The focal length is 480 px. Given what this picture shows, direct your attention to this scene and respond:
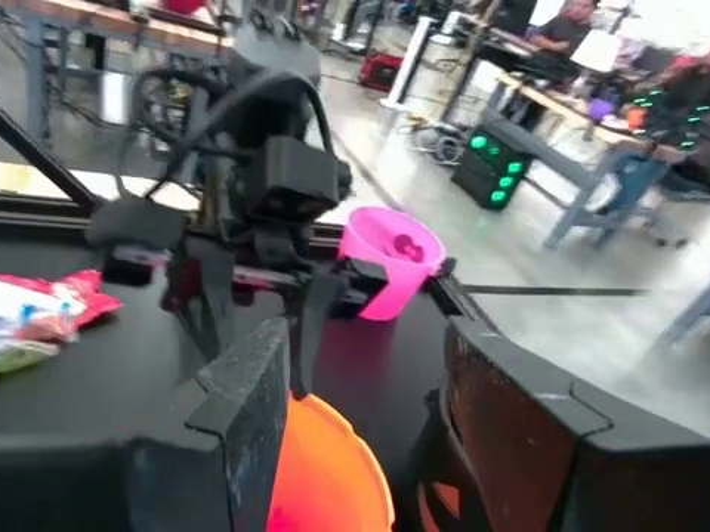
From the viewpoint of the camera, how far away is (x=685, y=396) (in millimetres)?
2496

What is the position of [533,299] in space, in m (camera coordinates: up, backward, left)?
(-0.186, -2.778, -0.991)

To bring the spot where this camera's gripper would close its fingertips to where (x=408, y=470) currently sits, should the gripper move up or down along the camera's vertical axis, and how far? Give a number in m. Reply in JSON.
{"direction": "down", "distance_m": 0.178}

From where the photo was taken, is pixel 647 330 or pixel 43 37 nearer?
pixel 43 37

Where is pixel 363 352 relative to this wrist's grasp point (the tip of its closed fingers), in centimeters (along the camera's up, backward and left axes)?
(-9.6, -53.0, -0.7)

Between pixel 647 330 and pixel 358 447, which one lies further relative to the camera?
pixel 647 330

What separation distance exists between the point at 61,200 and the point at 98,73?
252.1cm

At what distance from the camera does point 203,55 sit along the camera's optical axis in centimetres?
172.4

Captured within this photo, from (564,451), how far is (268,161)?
22.7cm

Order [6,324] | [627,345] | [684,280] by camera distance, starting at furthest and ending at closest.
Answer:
1. [684,280]
2. [627,345]
3. [6,324]

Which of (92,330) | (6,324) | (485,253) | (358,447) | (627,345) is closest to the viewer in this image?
(358,447)

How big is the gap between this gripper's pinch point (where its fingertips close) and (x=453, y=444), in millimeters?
313

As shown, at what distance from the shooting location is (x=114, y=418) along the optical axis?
437mm

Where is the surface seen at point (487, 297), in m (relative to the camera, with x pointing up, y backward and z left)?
(-0.168, -2.615, -0.695)

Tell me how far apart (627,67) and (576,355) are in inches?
80.97

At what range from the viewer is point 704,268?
13.720 feet

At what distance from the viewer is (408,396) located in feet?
1.98

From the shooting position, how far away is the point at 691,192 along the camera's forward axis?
13.100ft

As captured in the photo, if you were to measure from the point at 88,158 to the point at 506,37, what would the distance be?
306.0 centimetres

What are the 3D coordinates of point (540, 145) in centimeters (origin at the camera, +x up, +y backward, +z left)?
(83.8, -344.4, -128.1)

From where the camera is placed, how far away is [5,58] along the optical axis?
271.7 cm

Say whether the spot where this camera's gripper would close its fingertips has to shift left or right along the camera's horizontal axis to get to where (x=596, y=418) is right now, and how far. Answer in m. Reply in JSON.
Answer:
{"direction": "right", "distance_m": 0.029}

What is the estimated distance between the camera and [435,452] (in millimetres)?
412

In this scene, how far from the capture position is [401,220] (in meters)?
0.75

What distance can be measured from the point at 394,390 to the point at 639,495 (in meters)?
0.57

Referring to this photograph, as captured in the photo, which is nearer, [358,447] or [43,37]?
[358,447]

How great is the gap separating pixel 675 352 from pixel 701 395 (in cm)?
33.0
